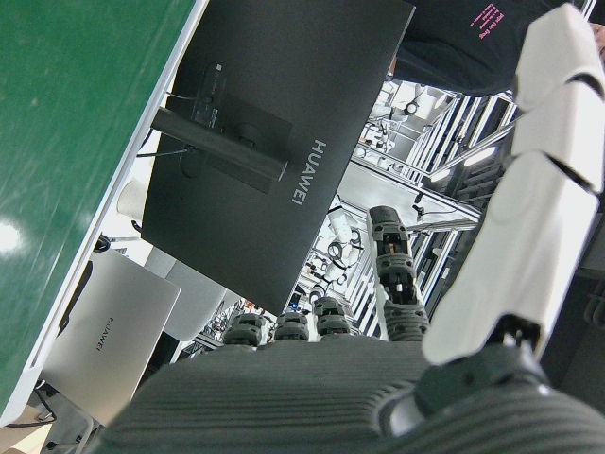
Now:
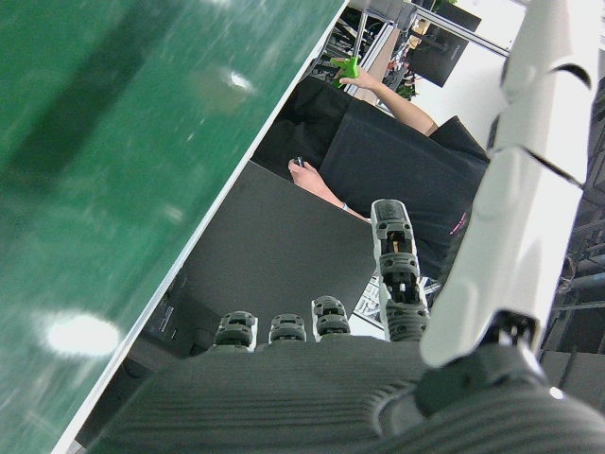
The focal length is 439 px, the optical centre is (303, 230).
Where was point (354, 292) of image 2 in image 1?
[381, 67]
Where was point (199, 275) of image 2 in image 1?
[238, 74]
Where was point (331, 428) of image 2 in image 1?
on the gripper
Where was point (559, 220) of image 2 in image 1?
on the gripper
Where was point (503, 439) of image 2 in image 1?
on the gripper
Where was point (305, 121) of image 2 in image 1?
out of view
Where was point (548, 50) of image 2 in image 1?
moved
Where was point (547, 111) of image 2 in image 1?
moved
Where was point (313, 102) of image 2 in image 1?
out of view
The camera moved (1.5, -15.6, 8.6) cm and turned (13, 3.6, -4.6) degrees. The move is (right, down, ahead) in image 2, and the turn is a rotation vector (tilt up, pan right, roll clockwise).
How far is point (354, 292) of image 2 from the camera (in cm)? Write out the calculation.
Match in image 1: (381, 67)
Lens distortion: small
Without the rotation = (381, 67) rotated by (-13, -3.6, 4.6) degrees = (358, 179)
Disparity in y = 179 - 292 = -113 px
Pixels from centre = 179 - 230 = -51 px
Depth = (focal length · move down - pixels from centre · move ahead) / disparity = (439 · (-15.6) - (-51) · 8.6) / (-113) = (-6848.4 - (-438.6)) / (-113) = -6409.8 / (-113) = 56.7 cm
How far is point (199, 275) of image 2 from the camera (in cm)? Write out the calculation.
Match in image 1: (238, 74)
Lens distortion: small
Without the rotation = (238, 74) rotated by (-13, -3.6, 4.6) degrees = (222, 173)
Disparity in y = 173 - 275 = -102 px
Pixels from centre = 173 - 230 = -57 px
Depth = (focal length · move down - pixels from centre · move ahead) / disparity = (439 · (-15.6) - (-57) · 8.6) / (-102) = (-6848.4 - (-490.2)) / (-102) = -6358.2 / (-102) = 62.3 cm
